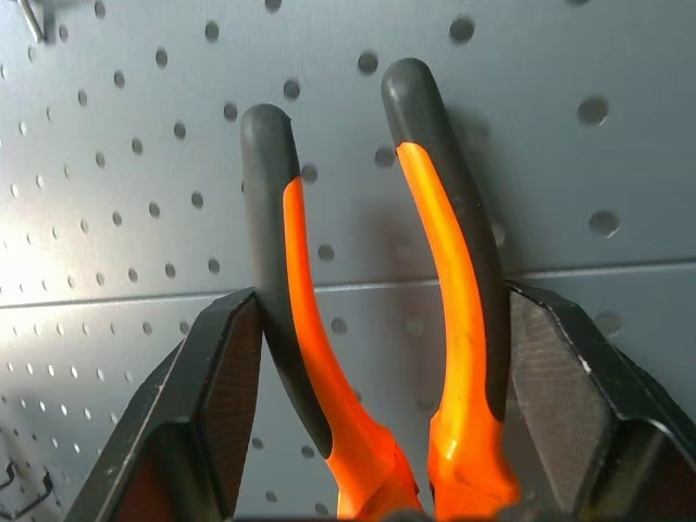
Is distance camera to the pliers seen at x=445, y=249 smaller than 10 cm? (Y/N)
Y
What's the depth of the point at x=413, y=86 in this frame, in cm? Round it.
9 cm
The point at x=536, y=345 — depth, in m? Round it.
0.08 m
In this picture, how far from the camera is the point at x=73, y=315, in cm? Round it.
21 cm
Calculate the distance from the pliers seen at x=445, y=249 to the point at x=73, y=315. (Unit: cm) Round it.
21 cm
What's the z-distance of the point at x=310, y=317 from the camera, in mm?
85 mm
